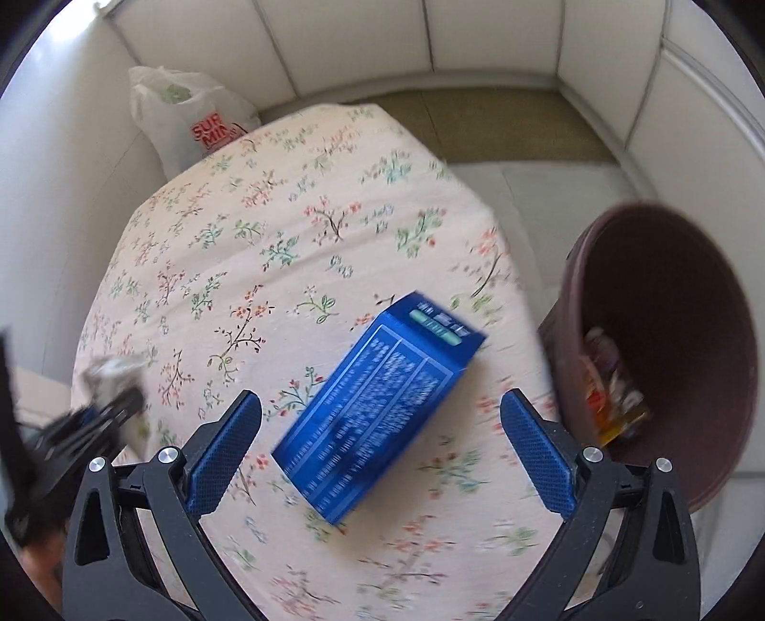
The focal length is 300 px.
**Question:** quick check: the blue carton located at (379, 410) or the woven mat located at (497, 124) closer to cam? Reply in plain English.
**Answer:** Of the blue carton located at (379, 410) and the woven mat located at (497, 124), the camera is closer to the blue carton.

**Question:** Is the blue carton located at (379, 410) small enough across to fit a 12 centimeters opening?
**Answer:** Yep

